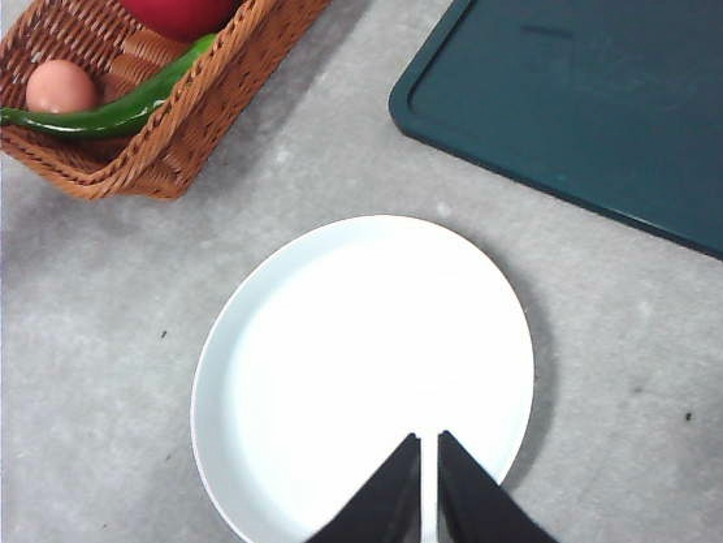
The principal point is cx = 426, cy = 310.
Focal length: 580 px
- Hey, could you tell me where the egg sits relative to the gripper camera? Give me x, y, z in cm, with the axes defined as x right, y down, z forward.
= [-25.9, -15.7, 41.5]
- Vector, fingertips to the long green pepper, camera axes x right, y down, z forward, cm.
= [-20.8, -16.0, 27.5]
